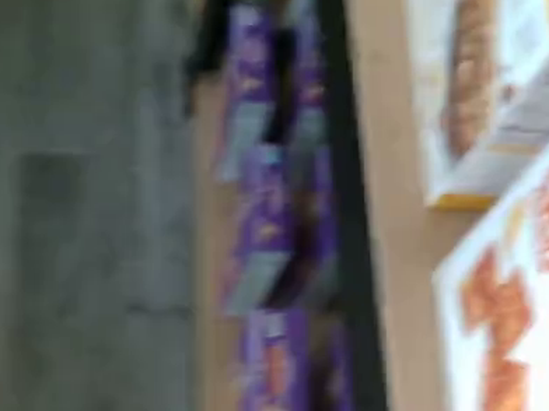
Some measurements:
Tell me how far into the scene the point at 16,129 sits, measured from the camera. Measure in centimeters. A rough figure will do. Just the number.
124

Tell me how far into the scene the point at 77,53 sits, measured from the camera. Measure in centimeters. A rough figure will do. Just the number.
133

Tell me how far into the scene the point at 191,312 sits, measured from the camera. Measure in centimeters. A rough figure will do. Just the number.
115

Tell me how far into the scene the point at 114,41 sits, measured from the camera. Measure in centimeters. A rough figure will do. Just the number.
135

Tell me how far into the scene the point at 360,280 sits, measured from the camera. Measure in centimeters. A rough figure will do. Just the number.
43

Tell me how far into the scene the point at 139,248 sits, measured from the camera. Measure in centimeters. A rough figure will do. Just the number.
119

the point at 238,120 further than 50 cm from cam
Yes.

